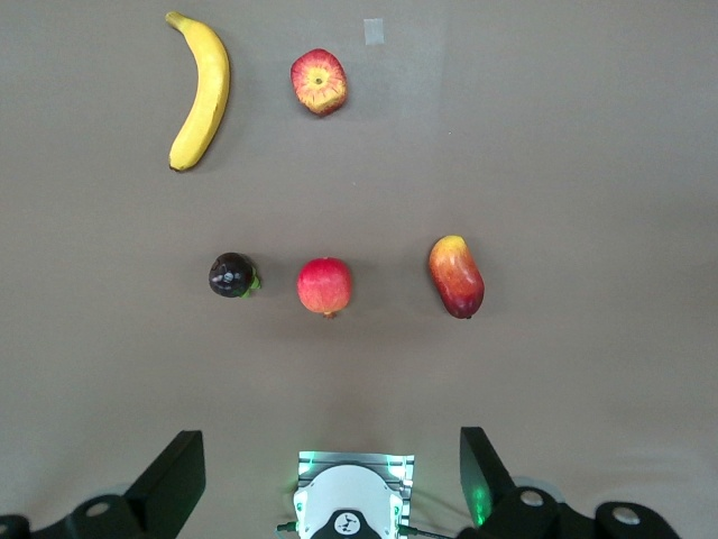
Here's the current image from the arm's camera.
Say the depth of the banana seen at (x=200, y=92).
55.1 cm
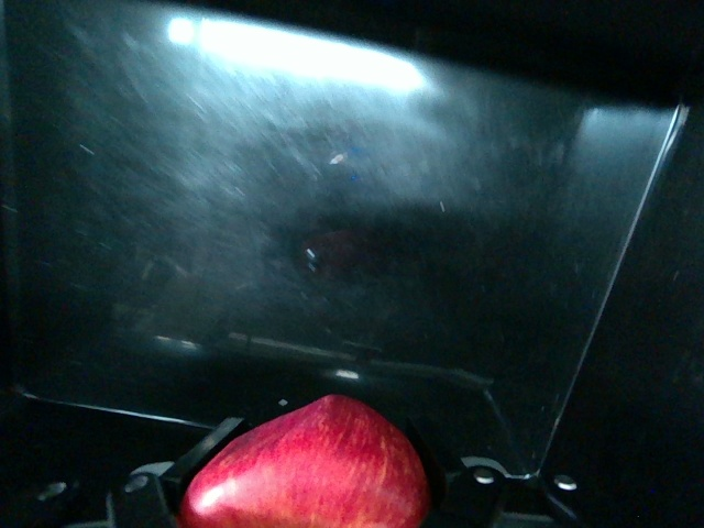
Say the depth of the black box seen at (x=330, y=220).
21.3 cm
